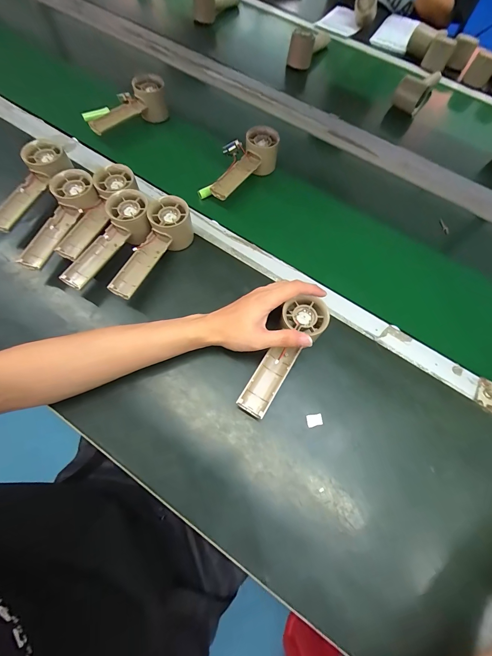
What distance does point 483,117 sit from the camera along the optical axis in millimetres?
704

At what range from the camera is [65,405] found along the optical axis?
1.098 feet

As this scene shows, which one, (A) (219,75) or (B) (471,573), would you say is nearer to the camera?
(B) (471,573)

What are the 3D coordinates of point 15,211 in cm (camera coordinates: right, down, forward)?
(-33.6, -17.0, 41.9)

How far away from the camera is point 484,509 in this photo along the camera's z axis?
0.999 feet

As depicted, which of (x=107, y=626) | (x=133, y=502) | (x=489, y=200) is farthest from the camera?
(x=489, y=200)

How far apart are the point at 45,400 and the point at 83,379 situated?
0.154 feet

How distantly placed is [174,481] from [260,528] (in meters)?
0.104

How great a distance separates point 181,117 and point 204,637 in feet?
2.870

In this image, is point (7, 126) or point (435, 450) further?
point (7, 126)

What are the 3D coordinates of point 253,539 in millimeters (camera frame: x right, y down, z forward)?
(9, 221, 297)

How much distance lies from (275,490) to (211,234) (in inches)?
14.52

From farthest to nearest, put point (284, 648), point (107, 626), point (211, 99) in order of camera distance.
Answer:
1. point (284, 648)
2. point (211, 99)
3. point (107, 626)

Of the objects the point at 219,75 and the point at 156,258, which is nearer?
the point at 156,258

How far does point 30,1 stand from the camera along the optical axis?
0.747 meters

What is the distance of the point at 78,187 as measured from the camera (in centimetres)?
41.6

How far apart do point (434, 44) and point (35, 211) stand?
3.223 feet

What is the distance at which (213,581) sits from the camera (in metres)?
0.406

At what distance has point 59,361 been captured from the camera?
304mm

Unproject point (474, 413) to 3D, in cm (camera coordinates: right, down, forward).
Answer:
(29.2, 10.9, 34.8)

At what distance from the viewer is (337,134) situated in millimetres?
558

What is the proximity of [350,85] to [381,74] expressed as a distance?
0.098m

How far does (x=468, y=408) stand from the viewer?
0.351 metres
